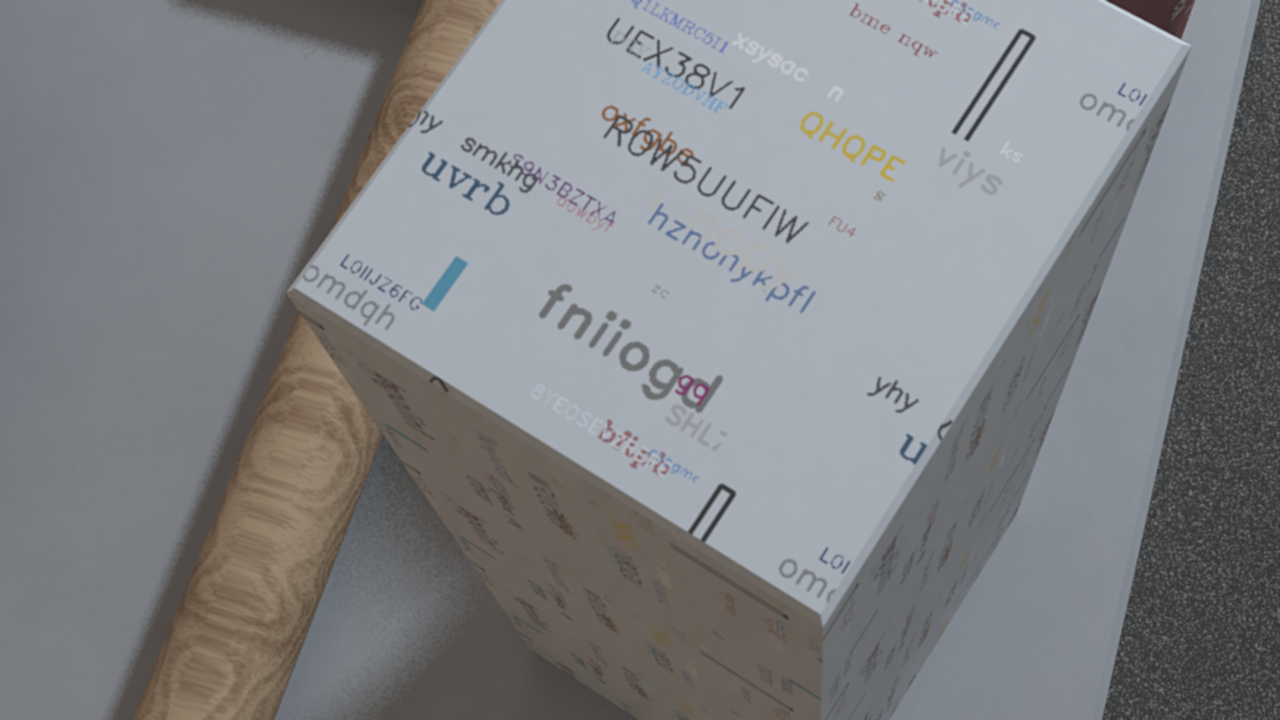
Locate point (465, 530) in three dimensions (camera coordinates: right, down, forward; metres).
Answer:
(-0.025, 0.025, 0.304)

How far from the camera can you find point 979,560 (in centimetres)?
38.0

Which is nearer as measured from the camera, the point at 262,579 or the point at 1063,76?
the point at 1063,76

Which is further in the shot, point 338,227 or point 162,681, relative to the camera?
point 162,681

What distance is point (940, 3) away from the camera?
0.730ft

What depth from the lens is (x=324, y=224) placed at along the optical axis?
44.1 cm

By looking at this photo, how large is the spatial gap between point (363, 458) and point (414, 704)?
0.161ft

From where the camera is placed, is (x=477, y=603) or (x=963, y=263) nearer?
(x=963, y=263)

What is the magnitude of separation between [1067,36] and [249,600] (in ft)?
0.726

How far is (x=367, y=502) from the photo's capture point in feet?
1.379

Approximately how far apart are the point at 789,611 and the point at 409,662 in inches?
8.44

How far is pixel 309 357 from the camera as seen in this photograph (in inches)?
15.91

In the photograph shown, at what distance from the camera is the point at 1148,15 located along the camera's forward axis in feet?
1.180

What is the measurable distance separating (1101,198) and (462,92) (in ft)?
0.226

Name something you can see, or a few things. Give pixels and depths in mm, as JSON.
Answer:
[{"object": "box", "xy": [741, 320], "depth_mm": 213}]

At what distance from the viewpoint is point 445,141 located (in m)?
0.222

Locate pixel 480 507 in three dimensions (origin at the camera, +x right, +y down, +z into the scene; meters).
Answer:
(-0.021, 0.019, 0.273)

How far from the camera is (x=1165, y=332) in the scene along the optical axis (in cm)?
41.9
